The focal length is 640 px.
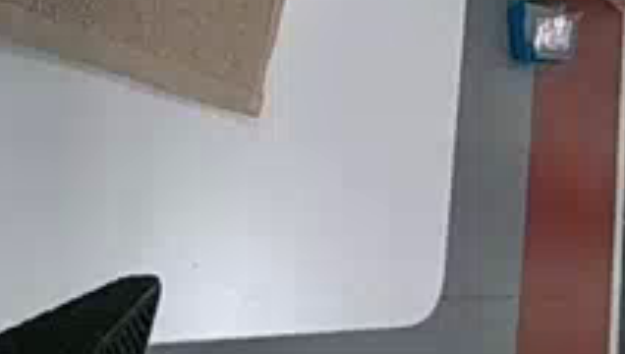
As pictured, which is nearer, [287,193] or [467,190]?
[287,193]

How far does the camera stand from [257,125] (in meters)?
0.406

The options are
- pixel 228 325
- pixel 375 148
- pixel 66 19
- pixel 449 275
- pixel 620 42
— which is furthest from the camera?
pixel 620 42

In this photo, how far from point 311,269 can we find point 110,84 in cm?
17.8

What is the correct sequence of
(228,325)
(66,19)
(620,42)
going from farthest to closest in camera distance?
(620,42) → (228,325) → (66,19)

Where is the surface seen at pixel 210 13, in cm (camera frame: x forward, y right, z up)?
(38.1, -5.8, 9.6)

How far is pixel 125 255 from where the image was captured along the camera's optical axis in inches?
13.92

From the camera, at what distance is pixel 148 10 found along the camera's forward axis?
1.162 ft

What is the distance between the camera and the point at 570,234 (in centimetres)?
246.1

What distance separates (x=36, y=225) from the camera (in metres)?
0.324

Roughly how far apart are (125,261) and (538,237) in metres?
2.127

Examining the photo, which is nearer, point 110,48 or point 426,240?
point 110,48

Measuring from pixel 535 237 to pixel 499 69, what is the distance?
24.89 inches

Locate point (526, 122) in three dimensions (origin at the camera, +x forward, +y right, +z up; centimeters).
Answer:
(220.1, 76.4, 19.2)

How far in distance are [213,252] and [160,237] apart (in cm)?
3.6

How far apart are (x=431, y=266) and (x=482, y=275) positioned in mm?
1574

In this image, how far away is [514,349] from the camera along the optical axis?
2.160 m

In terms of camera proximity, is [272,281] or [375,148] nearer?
[272,281]

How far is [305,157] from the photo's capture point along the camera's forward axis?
1.418 feet

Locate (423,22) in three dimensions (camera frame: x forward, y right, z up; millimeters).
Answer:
(513, 91, 128)

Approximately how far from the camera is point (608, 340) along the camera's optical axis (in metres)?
2.729

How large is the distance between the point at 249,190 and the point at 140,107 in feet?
0.280

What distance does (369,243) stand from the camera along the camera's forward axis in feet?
1.565
